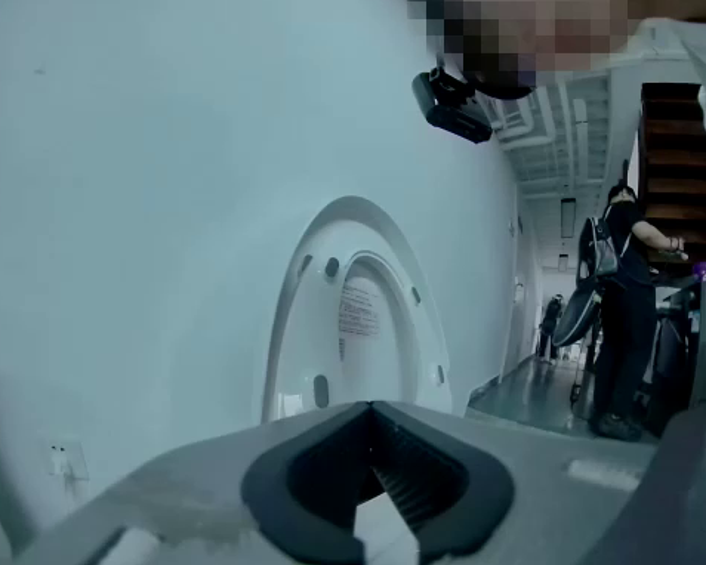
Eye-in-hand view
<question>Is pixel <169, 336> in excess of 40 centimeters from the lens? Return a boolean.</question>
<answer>False</answer>
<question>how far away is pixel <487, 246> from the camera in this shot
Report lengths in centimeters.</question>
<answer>Roughly 128.2 centimeters</answer>
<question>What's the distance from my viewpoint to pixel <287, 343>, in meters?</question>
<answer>Roughly 0.244 meters</answer>
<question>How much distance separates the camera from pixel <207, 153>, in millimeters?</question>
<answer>Roughly 305 millimeters</answer>
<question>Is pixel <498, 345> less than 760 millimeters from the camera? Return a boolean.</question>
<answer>False</answer>
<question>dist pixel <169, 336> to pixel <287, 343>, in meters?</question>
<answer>Roughly 0.203 meters</answer>
